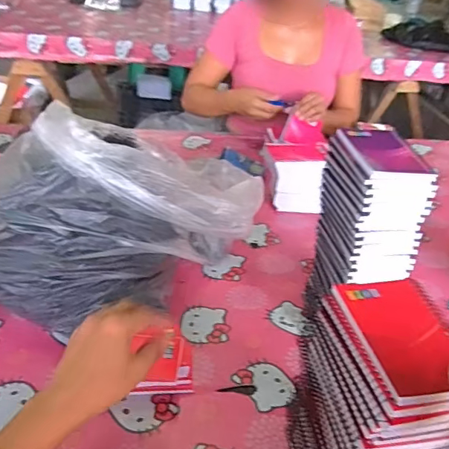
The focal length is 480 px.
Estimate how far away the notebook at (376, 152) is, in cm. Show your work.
Edge pixels: (331, 139), (436, 181)
True size ≈ 13.8 cm
Size in the image = √((436 − 331)² + (181 − 139)²) = 113 px
Depth = focal length × true size / size in the image = 480 × 13.8 / 113 = 58.6 cm
